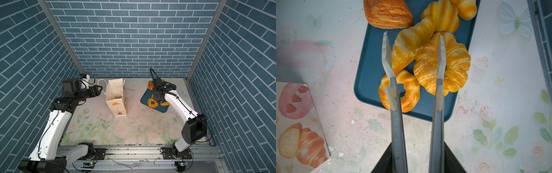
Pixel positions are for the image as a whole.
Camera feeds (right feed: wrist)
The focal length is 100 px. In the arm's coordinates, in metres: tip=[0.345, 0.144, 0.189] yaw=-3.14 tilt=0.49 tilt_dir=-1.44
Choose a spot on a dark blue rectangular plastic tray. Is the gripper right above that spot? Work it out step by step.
Dark blue rectangular plastic tray: at (371, 67)
Where the gripper would land: (419, 111)
Gap right in the picture ~ -0.132 m
Gap up in the picture ~ 0.113 m
Picture right, in the arm's axes = (cos(yaw), sin(yaw)) = (cos(-3.14), sin(-3.14)) = (-1.000, -0.002)
Picture up, in the arm's axes = (-sin(yaw), cos(yaw)) = (0.002, -1.000)
Move = gap right * picture right + gap up * picture up = -0.132 * (-1.000, -0.002) + 0.113 * (0.002, -1.000) = (0.132, -0.113) m
Target = tip + move = (0.345, 0.144) + (0.132, -0.113) = (0.477, 0.031) m
Distance to move = sqrt(0.132**2 + (-0.113)**2) = 0.174 m
Lined up (within 0.02 m)? 0.174 >= 0.02, so no
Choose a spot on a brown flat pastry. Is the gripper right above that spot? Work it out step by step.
Brown flat pastry: at (387, 13)
Where the gripper would land: (419, 111)
Gap right in the picture ~ -0.073 m
Gap up in the picture ~ 0.221 m
Picture right, in the arm's axes = (cos(yaw), sin(yaw)) = (cos(-3.14), sin(-3.14)) = (-1.000, -0.002)
Picture up, in the arm's axes = (-sin(yaw), cos(yaw)) = (0.002, -1.000)
Move = gap right * picture right + gap up * picture up = -0.073 * (-1.000, -0.002) + 0.221 * (0.002, -1.000) = (0.073, -0.221) m
Target = tip + move = (0.345, 0.144) + (0.073, -0.221) = (0.418, -0.077) m
Distance to move = sqrt(0.073**2 + (-0.221)**2) = 0.233 m
Lined up (within 0.02 m)? 0.233 >= 0.02, so no
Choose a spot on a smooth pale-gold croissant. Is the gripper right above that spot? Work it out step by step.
Smooth pale-gold croissant: at (410, 44)
Where the gripper would land: (419, 111)
Gap right in the picture ~ -0.017 m
Gap up in the picture ~ 0.139 m
Picture right, in the arm's axes = (cos(yaw), sin(yaw)) = (cos(-3.14), sin(-3.14)) = (-1.000, -0.002)
Picture up, in the arm's axes = (-sin(yaw), cos(yaw)) = (0.002, -1.000)
Move = gap right * picture right + gap up * picture up = -0.017 * (-1.000, -0.002) + 0.139 * (0.002, -1.000) = (0.017, -0.139) m
Target = tip + move = (0.345, 0.144) + (0.017, -0.139) = (0.362, 0.005) m
Distance to move = sqrt(0.017**2 + (-0.139)**2) = 0.140 m
Lined up (within 0.02 m)? 0.140 >= 0.02, so no
